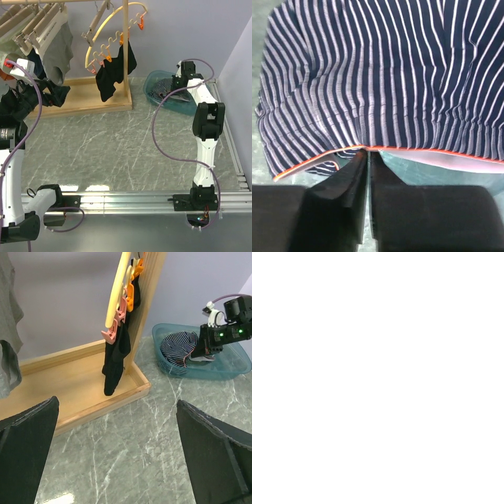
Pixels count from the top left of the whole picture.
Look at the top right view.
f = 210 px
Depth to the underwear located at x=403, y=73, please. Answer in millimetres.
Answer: 133 mm
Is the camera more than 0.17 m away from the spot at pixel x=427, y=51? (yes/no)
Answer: no
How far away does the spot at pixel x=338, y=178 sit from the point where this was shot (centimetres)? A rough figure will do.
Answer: 9 cm
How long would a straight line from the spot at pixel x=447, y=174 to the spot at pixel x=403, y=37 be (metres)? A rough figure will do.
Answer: 0.13 m
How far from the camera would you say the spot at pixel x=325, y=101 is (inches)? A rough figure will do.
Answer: 5 in
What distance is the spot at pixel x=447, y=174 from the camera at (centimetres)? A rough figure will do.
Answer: 19 cm
